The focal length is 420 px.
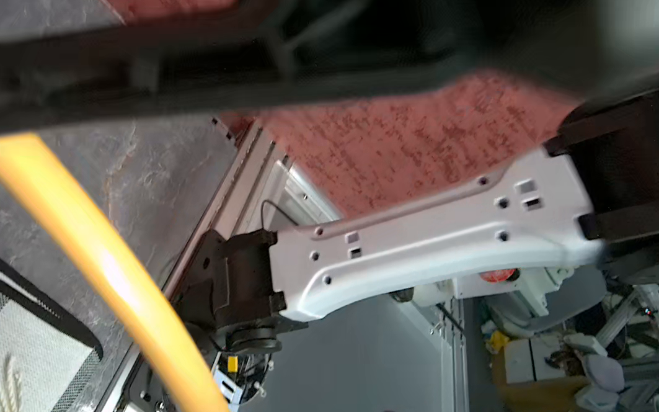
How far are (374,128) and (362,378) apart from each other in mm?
323

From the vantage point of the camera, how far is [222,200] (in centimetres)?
51.4

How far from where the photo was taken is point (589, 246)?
0.260 m

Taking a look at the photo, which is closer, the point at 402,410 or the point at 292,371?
the point at 292,371

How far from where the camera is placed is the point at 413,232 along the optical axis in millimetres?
287

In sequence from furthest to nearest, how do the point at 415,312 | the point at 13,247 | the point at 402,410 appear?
the point at 415,312 > the point at 402,410 > the point at 13,247

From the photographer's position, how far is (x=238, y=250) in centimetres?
33.6

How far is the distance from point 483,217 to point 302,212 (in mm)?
383

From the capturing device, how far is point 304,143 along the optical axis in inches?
25.27

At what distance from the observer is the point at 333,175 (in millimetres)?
670

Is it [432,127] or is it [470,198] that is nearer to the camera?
[470,198]

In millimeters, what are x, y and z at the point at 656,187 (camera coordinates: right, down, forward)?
(159, -9, 253)

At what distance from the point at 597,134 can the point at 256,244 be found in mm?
220

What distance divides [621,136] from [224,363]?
365 mm

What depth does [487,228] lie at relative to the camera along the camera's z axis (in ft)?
0.899

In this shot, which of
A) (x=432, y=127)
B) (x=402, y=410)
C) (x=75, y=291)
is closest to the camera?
(x=75, y=291)

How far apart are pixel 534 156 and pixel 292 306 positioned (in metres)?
0.174

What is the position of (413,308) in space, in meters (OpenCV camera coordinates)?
(0.135, 0.166, 0.781)

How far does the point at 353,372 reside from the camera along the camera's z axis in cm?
59.0

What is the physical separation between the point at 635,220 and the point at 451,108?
1.146 ft

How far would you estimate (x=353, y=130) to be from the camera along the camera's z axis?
0.617 meters

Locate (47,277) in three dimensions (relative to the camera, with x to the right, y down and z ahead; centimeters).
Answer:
(-24.0, 5.8, 31.5)

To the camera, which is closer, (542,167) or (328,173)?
(542,167)
